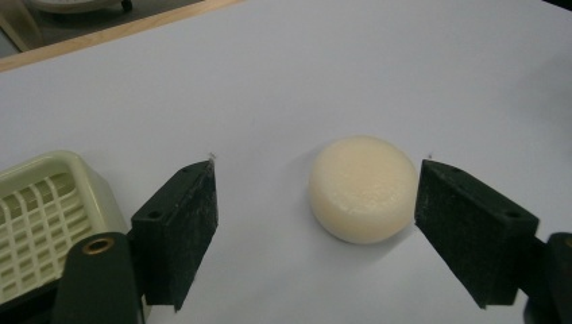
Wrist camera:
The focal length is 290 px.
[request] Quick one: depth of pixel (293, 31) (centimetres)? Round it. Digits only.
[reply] 33
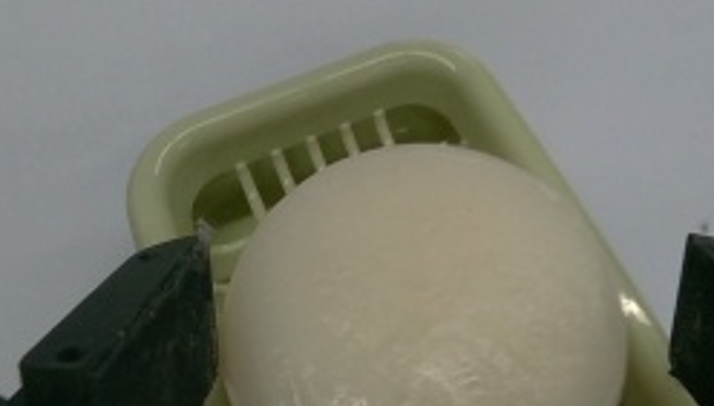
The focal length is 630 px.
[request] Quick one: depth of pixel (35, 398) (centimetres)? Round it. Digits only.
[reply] 6
